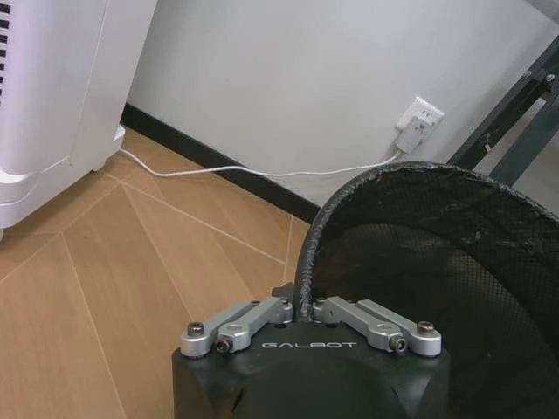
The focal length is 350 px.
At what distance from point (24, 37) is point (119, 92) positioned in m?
0.258

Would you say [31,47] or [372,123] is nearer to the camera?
[31,47]

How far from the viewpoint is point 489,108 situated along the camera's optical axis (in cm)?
80.6

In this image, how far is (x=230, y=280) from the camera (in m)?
0.662

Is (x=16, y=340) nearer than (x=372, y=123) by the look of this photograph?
Yes

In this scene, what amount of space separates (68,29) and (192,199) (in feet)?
1.532

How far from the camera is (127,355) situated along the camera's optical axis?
45.4cm

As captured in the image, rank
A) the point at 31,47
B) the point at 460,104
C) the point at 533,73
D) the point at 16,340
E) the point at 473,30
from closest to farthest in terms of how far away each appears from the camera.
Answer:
the point at 31,47, the point at 16,340, the point at 533,73, the point at 473,30, the point at 460,104

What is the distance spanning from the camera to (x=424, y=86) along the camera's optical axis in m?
0.795

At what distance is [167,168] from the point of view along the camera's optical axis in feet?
2.799

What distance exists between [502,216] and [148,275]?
51.3cm

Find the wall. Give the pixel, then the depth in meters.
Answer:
(349, 96), 0.820 meters

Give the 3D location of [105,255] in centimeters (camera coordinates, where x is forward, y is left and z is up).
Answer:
(56.3, 28.8, -6.7)

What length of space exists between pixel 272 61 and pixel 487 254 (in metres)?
0.684

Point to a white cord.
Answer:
(275, 175)

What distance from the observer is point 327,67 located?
794 millimetres

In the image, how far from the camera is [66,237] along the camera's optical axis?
555 millimetres

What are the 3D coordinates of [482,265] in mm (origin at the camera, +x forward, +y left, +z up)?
(270, -161, -41)

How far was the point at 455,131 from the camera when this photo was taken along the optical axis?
837 millimetres
